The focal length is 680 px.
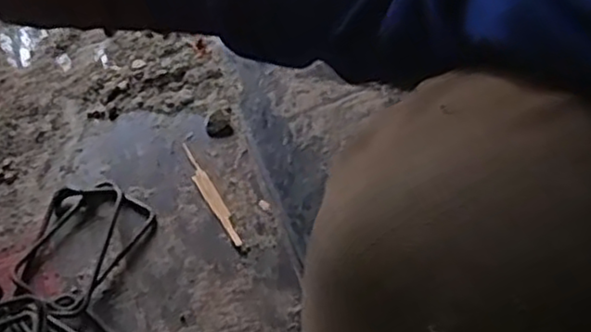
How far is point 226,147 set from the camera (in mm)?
662

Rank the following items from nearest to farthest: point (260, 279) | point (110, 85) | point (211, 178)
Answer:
1. point (260, 279)
2. point (211, 178)
3. point (110, 85)

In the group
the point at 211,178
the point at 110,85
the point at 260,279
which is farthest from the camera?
the point at 110,85

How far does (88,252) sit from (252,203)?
148mm

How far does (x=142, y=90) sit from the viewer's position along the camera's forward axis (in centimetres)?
71.0

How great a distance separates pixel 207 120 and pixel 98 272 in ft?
0.612

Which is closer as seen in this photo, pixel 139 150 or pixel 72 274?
pixel 72 274

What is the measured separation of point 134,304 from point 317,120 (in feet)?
0.819

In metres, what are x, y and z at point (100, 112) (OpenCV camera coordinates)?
(-0.200, -0.055, 0.694)

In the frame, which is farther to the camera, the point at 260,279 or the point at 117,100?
the point at 117,100

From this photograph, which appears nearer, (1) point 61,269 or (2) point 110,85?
(1) point 61,269

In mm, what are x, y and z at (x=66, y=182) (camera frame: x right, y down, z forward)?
(-214, 15, 638)

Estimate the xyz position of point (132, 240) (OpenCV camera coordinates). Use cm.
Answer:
(-14.3, 6.5, 60.0)

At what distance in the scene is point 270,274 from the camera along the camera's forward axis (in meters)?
0.579

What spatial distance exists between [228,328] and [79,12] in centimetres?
27.6

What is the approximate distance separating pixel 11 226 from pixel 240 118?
234 mm

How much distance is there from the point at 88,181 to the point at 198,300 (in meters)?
0.164

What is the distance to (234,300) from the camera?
566 millimetres

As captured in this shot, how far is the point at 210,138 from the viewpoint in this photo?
66.8 centimetres

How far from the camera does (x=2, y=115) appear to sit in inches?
27.50

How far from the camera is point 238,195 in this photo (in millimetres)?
630

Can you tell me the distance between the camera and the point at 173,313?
561mm

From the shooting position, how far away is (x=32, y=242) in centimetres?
59.7
